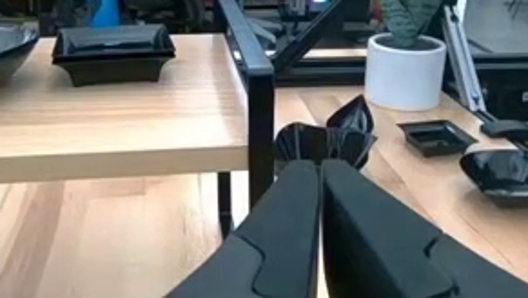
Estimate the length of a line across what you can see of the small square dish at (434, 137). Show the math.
Physical size ≈ 6.6 cm
Edge pixels: (408, 141), (468, 135)
Apparent size = √((468 - 408)² + (141 - 135)²) = 60 px
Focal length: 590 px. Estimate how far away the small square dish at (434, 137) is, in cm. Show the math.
Depth = focal length × physical size / apparent size = 590 × 6.6 / 60 = 64.9 cm
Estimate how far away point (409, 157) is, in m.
0.59
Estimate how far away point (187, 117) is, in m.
0.28
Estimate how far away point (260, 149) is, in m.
0.24
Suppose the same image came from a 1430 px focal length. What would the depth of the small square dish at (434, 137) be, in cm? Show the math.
Depth = focal length × physical size / apparent size = 1430 × 6.6 / 60 = 157.3 cm
